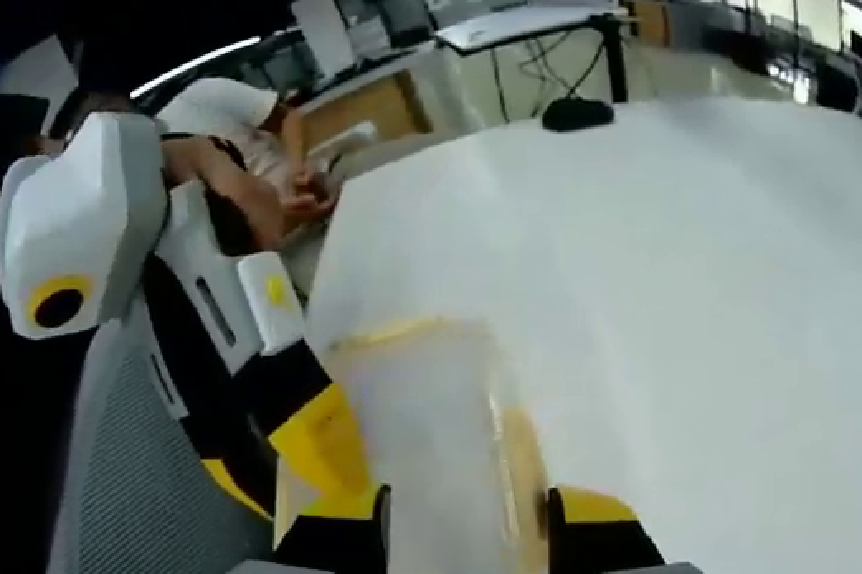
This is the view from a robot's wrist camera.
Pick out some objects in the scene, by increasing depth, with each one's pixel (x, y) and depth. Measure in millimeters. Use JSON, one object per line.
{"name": "black computer mouse", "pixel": [563, 114], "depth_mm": 373}
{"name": "white desk", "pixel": [415, 58], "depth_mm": 1269}

